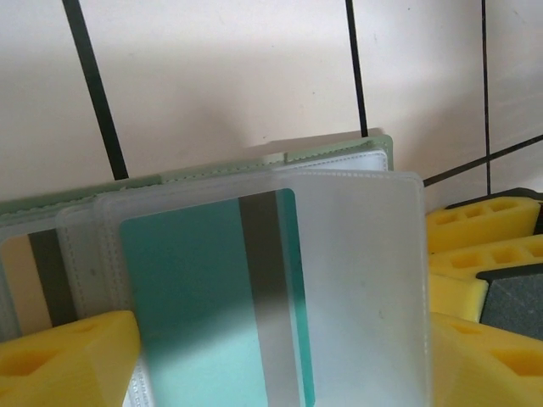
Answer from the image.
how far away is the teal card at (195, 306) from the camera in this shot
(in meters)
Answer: The teal card at (195, 306) sits about 0.101 meters away.
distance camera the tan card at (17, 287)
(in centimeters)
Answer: About 8.3 centimeters.
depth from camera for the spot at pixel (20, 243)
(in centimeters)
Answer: I'd estimate 8.3 centimeters.
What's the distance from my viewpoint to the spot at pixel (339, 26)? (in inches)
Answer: Its depth is about 5.2 inches.
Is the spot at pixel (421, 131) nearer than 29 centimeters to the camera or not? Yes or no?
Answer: Yes.
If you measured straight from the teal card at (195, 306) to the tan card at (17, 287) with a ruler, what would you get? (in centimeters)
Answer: About 4.6 centimeters.
